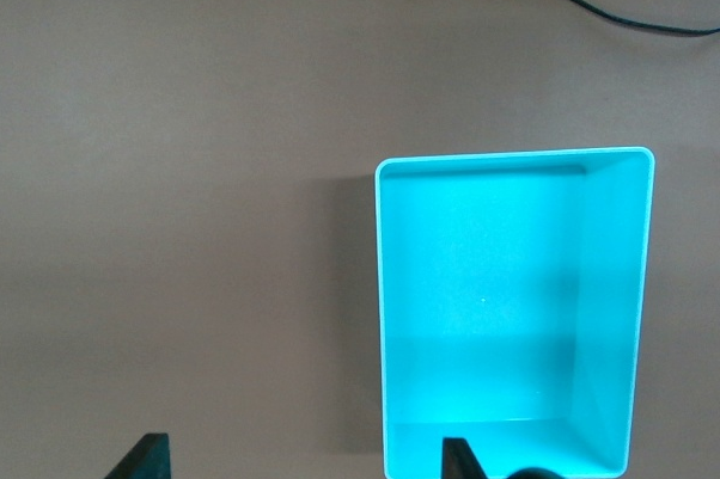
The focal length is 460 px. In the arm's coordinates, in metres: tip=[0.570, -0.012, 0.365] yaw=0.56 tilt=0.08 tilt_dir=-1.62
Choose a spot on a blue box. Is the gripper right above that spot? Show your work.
Blue box: pixel (511, 255)
Spot straight below the gripper: (341, 272)
Gap right in the picture ~ 0.188 m
Gap up in the picture ~ 0.018 m
Picture right, in the arm's axes = (cos(yaw), sin(yaw)) = (cos(0.56), sin(0.56)) = (0.847, 0.531)
Picture up, in the arm's axes = (-sin(yaw), cos(yaw)) = (-0.531, 0.847)
Move = gap right * picture right + gap up * picture up = 0.188 * (0.847, 0.531) + 0.018 * (-0.531, 0.847) = (0.150, 0.115) m
New position = tip + move = (0.570, -0.012) + (0.150, 0.115) = (0.720, 0.103) m
Distance to move = sqrt(0.150**2 + 0.115**2) = 0.189 m
Lined up (within 0.02 m)? 0.189 >= 0.02, so no
